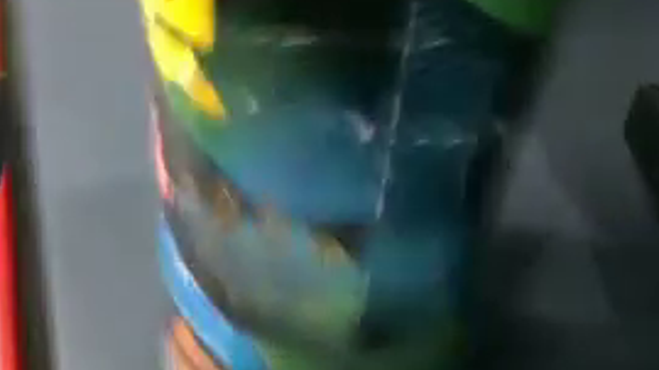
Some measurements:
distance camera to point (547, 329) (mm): 198
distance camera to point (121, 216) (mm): 213
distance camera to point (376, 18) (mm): 84
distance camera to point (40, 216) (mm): 213
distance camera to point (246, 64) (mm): 91
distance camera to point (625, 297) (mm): 203
